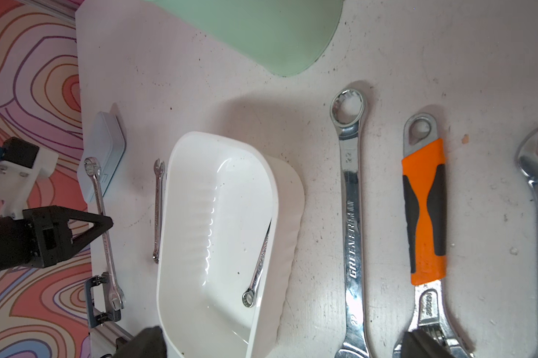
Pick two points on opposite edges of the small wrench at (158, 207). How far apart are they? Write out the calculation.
Actual size ≈ 17.1 cm
Edge pixels: (157, 263), (159, 159)
Size in the image = √((159 - 157)² + (263 - 159)²) = 104 px
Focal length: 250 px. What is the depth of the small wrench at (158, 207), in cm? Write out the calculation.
Depth = focal length · actual size / size in the image = 250 · 17.1 / 104 = 41.1 cm
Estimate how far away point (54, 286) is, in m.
0.61
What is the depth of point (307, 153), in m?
0.26
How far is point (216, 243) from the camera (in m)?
0.34
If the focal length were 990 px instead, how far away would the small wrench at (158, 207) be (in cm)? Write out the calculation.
Depth = focal length · actual size / size in the image = 990 · 17.1 / 104 = 162.8 cm
